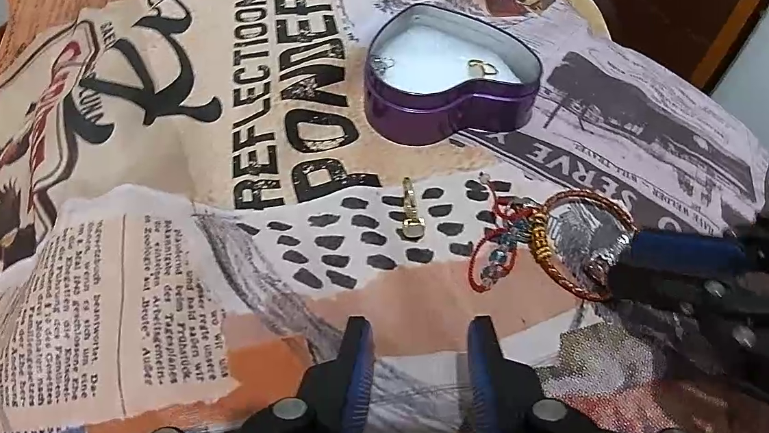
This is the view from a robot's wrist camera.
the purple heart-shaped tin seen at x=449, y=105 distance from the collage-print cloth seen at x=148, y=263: 15.7 cm
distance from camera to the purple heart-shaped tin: 20.9 cm
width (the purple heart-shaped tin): 9.7 cm
